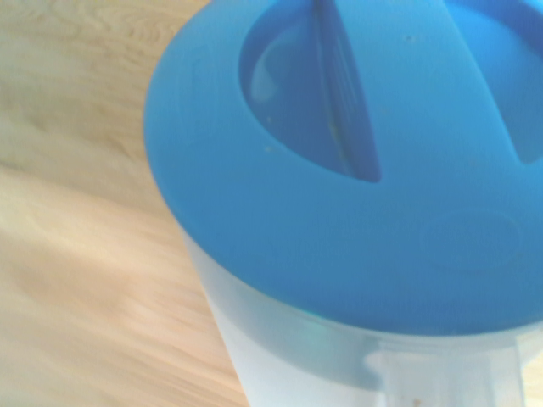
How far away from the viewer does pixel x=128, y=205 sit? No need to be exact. 0.48 m
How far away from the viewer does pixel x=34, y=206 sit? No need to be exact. 0.48 m
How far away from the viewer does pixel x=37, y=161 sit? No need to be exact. 0.50 m
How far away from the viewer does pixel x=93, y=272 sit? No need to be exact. 0.45 m
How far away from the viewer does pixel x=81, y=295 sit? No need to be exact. 0.44 m
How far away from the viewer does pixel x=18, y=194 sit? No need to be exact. 0.48 m
